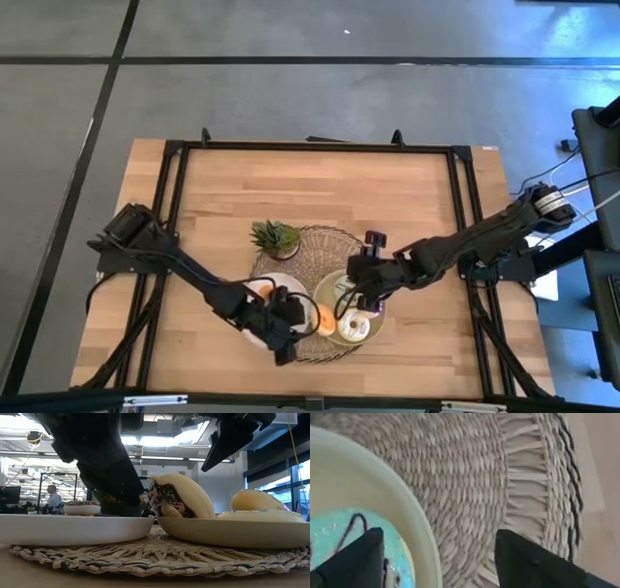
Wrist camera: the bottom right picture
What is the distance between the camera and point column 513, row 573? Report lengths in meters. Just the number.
0.095

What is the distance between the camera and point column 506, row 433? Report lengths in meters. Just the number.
0.275

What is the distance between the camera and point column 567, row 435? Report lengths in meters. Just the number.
0.298

